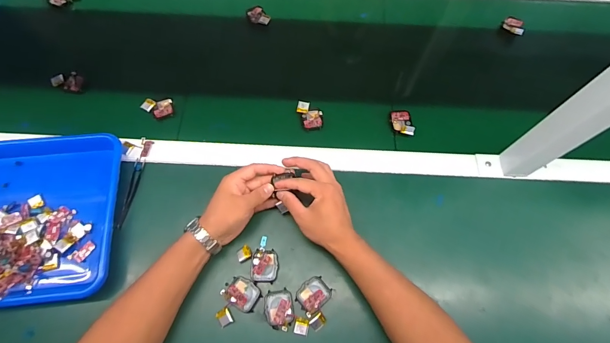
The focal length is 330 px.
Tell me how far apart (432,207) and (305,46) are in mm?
672

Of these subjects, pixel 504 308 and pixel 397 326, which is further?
pixel 504 308

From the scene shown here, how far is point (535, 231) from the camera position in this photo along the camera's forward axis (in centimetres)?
51.5

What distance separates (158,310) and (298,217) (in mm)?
211

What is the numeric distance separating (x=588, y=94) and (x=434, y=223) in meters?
0.253

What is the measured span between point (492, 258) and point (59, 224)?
0.647 metres

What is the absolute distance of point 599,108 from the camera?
14.73 inches

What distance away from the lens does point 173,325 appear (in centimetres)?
44.2

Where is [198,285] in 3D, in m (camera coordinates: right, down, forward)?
(-0.150, 0.161, 0.463)

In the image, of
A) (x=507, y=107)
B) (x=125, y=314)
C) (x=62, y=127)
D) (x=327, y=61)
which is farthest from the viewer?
(x=327, y=61)

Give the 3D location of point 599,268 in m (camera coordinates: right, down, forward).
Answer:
(0.427, 0.141, 0.478)

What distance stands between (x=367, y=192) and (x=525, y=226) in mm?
251

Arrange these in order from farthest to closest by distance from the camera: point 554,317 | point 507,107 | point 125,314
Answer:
1. point 507,107
2. point 554,317
3. point 125,314

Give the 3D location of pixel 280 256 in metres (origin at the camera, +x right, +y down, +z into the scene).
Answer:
(-0.036, 0.126, 0.486)

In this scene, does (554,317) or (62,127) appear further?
(62,127)

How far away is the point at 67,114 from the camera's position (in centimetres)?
58.9

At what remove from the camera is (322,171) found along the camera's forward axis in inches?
18.52

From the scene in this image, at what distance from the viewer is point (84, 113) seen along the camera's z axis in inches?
23.33

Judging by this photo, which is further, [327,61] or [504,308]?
[327,61]

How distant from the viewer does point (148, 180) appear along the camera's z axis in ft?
1.751

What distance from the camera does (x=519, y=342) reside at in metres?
0.439

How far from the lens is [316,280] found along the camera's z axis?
0.468m

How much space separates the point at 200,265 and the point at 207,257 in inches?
0.56
